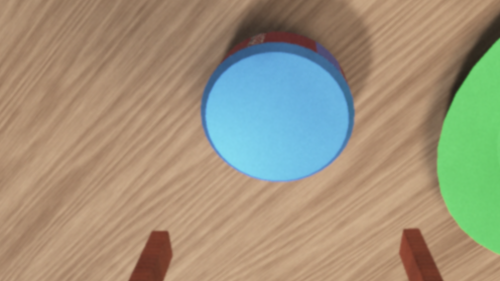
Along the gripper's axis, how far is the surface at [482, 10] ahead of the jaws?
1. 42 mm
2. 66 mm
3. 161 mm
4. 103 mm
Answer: 4
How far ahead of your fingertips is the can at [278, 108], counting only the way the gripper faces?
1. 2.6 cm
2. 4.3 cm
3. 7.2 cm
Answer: 3
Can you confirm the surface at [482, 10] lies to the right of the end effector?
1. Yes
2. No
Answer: 1
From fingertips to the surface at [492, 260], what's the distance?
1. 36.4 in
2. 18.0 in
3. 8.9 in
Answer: 3
